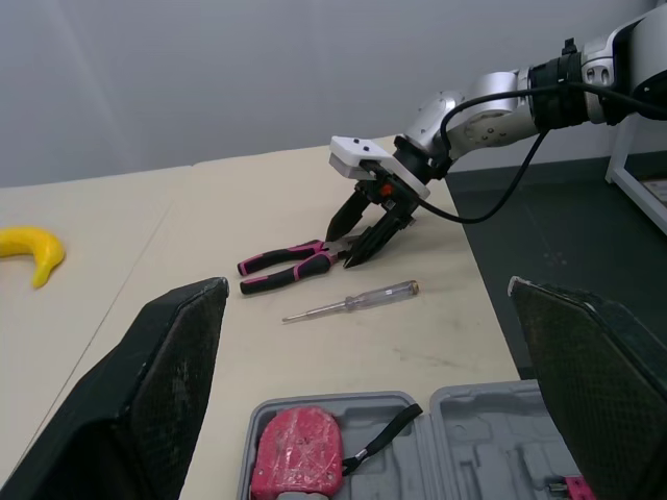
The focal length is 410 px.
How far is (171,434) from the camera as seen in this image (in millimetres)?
67

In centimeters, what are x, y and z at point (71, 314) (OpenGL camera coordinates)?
(-28.8, -7.0, -44.6)

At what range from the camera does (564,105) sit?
1.057ft

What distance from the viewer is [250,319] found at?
0.398 m

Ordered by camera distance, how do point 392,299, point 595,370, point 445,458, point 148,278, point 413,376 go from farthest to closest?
point 148,278 > point 392,299 > point 413,376 > point 445,458 > point 595,370

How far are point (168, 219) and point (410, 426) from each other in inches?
17.29

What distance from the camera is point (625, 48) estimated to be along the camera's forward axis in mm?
290

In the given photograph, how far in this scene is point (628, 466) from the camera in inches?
2.51

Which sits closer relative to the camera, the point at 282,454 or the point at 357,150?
the point at 282,454

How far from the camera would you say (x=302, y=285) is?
0.423m

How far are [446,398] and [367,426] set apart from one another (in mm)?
59

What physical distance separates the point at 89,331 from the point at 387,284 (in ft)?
1.015

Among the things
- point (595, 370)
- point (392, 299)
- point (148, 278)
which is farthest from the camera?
point (148, 278)

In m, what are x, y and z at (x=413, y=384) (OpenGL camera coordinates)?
(0.062, -0.104, -0.317)

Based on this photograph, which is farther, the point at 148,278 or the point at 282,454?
the point at 148,278

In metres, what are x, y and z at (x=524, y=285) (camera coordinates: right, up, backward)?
(0.046, -0.008, -0.098)

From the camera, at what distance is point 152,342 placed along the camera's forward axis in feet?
0.214

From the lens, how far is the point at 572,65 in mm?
312

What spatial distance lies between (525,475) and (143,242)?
49.0 centimetres

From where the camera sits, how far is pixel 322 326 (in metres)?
0.378

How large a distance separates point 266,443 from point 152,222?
0.397m

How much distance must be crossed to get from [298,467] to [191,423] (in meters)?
0.216

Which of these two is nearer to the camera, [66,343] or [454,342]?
[454,342]
